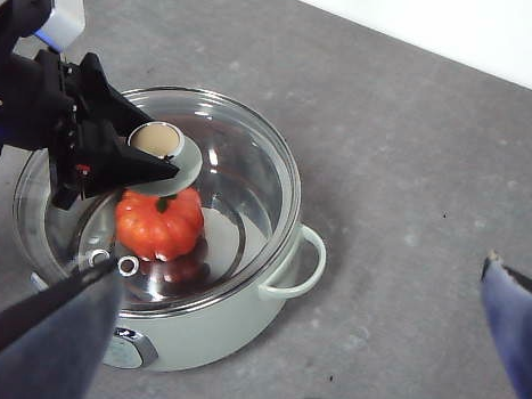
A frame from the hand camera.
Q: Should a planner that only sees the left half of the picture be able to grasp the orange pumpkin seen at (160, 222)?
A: yes
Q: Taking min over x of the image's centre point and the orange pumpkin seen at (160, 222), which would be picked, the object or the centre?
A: the object
